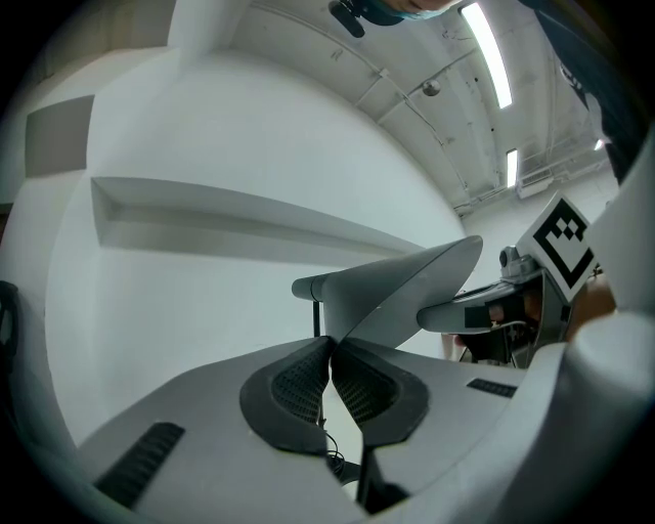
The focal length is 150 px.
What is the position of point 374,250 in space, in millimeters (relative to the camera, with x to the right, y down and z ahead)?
(285, -77, 934)

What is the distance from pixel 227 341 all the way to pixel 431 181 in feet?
10.90

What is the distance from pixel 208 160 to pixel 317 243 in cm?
52.2

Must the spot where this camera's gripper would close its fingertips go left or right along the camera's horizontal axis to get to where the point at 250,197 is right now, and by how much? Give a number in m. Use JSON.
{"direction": "left", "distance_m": 0.241}

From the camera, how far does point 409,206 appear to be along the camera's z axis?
3.638 ft

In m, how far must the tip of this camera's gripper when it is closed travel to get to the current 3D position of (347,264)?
0.67

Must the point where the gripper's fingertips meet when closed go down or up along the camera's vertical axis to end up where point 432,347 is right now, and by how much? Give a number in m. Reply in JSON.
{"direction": "down", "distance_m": 0.716}

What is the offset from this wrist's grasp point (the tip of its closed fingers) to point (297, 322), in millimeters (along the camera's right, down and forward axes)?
(-123, 172, 438)

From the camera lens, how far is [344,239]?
806 mm

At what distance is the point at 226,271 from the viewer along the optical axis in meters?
0.46

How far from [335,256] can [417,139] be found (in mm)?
2272

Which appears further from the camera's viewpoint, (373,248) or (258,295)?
(373,248)

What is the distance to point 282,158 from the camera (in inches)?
19.80

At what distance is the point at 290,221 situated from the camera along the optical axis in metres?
0.59

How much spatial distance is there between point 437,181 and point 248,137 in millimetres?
3357

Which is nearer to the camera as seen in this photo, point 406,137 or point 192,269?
point 192,269

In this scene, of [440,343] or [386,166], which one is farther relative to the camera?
[440,343]

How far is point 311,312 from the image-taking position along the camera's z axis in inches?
23.32

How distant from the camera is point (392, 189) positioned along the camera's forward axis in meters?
0.99

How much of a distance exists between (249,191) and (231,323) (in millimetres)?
410

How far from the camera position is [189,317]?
35.5 centimetres

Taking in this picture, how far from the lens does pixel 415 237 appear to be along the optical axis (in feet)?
3.22

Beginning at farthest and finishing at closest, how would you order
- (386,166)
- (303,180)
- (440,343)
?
(440,343)
(386,166)
(303,180)

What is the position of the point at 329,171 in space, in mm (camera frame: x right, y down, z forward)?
(3, -410, 633)

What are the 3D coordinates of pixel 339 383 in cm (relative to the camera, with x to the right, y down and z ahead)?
(0.8, 8.6, 9.3)

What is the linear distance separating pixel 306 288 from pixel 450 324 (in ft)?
0.65

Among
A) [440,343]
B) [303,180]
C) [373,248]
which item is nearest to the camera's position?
[303,180]
